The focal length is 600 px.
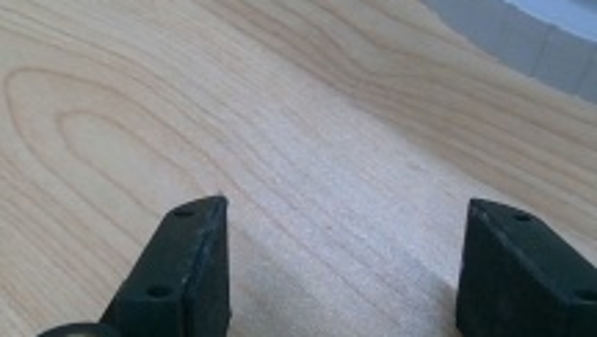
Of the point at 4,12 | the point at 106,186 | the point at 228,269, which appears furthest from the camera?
the point at 4,12

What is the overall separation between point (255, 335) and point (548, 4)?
9.4cm

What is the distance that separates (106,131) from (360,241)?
6.3cm

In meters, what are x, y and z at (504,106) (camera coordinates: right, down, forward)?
(0.046, -0.013, 0.135)

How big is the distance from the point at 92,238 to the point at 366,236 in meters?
0.055

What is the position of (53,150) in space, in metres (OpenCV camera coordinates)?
(-0.054, -0.004, 0.134)

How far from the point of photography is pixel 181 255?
77 mm

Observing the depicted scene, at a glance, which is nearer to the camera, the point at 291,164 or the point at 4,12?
the point at 291,164

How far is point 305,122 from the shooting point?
0.443ft

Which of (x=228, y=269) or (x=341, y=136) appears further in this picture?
(x=341, y=136)

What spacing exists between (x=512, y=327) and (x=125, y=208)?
0.080m

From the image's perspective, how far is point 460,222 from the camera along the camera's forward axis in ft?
0.387

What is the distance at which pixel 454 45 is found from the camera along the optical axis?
0.147 meters

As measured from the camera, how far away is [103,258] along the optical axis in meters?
0.118

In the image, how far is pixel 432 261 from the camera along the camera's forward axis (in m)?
0.113

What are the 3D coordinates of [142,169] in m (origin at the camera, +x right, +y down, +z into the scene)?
(-0.034, 0.001, 0.130)

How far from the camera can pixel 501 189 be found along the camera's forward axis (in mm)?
122

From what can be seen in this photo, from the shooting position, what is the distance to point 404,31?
150mm

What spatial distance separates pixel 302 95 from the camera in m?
0.140

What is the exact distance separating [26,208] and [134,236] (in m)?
0.025

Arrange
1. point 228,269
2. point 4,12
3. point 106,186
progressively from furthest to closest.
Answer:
point 4,12, point 106,186, point 228,269

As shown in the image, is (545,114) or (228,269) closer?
(228,269)
